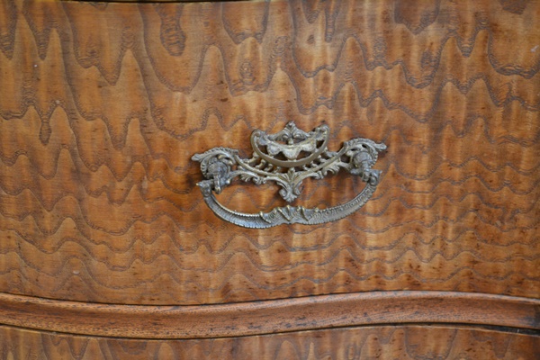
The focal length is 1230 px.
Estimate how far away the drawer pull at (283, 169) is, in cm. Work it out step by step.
Endpoints: (191, 160), (385, 145)
Physical size: about 12.0 cm
Size in pixels = sqrt((385 - 191)^2 + (160 - 145)^2) = 195 px
Depth = focal length * physical size / size in pixels = 1230 * 12.0 / 195 = 75.7 cm
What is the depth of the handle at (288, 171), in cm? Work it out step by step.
Endpoints: (191, 160), (386, 146)
Physical size: about 12.0 cm
Size in pixels = sqrt((386 - 191)^2 + (160 - 146)^2) = 196 px
Depth = focal length * physical size / size in pixels = 1230 * 12.0 / 196 = 75.3 cm
